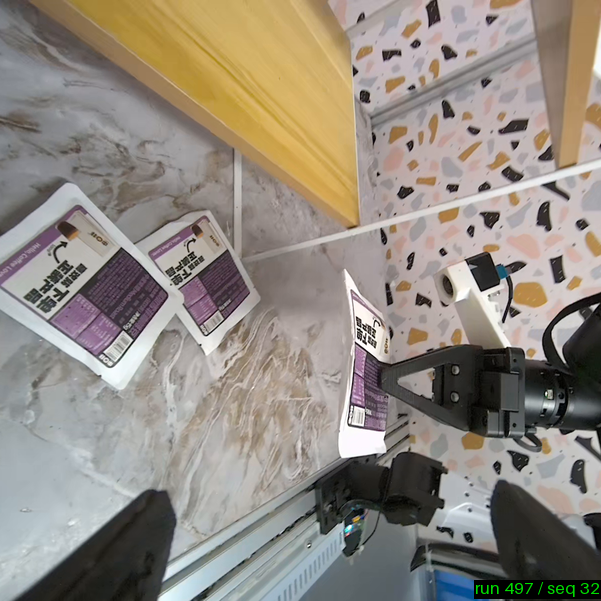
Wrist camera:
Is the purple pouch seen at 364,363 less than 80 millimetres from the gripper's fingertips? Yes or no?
No.

